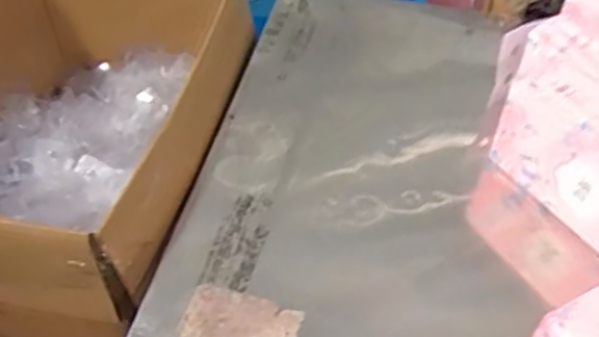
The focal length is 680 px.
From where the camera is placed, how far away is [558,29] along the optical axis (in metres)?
0.94

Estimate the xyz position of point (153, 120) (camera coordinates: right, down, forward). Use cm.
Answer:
(-22.5, -7.3, 104.6)

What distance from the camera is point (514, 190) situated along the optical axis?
94.0 centimetres

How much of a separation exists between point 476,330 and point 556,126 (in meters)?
0.26

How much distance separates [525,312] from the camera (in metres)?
0.77

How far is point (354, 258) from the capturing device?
0.82 metres

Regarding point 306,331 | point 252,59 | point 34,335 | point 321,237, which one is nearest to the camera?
point 306,331

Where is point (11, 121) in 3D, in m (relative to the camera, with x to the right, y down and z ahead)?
(-0.444, -0.073, 1.041)

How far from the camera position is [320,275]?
809 mm

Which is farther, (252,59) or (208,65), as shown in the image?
(252,59)

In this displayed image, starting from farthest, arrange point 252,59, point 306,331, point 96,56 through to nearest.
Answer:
point 96,56 → point 252,59 → point 306,331

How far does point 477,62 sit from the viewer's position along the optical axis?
3.595 feet

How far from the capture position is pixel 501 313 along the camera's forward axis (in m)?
0.78

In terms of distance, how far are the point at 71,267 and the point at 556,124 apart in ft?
1.93

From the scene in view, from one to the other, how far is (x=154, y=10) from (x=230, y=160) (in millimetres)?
404

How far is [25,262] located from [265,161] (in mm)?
341

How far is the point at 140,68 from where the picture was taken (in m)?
1.23

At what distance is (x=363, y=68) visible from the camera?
41.82 inches

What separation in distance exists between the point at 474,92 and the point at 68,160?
62.0cm

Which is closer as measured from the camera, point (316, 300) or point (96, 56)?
point (316, 300)

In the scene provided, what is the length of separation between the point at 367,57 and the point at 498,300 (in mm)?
456

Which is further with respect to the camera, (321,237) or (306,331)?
(321,237)

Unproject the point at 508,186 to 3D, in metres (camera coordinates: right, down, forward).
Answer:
(0.284, 0.026, 0.954)
